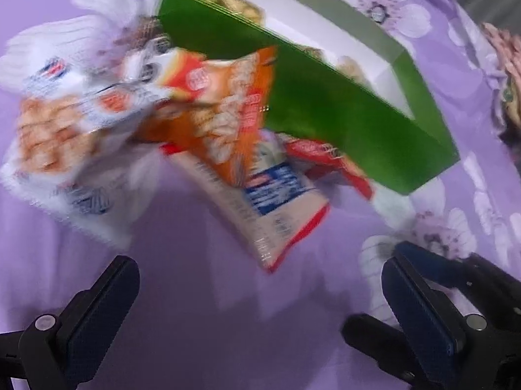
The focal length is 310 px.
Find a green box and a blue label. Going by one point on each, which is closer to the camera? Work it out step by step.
Green box: pixel (315, 101), depth ~ 20.3 cm
Blue label: pixel (271, 188), depth ~ 18.2 cm
Depths: 18.2 < 20.3
Closer to the camera: blue label
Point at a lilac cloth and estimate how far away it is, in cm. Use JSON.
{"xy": [230, 369], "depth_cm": 12.0}
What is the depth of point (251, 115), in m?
0.160
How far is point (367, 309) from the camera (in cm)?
18.1
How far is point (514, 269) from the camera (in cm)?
41.0
